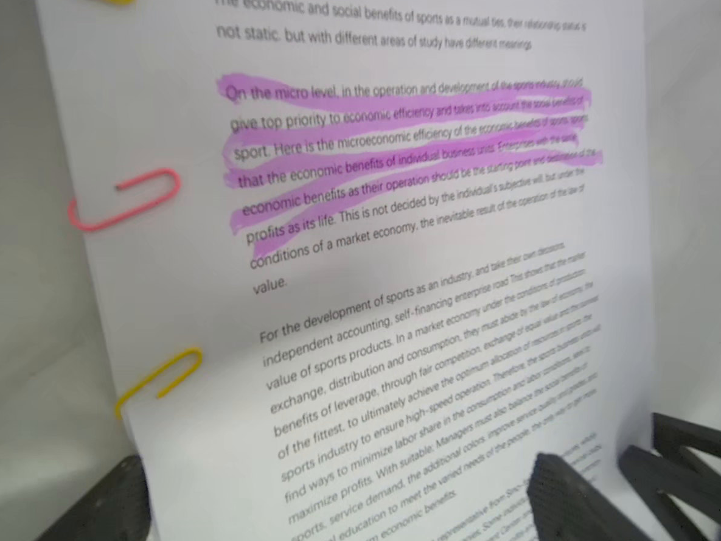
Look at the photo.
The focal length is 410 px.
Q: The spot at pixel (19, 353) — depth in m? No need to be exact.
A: roughly 0.08 meters
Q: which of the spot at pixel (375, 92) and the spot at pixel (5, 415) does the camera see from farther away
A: the spot at pixel (375, 92)
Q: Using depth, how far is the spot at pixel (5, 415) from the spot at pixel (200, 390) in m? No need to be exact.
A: roughly 0.04 meters
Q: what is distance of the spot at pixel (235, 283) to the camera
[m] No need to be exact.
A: roughly 0.10 meters
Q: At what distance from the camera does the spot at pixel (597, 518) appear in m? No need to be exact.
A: roughly 0.08 meters
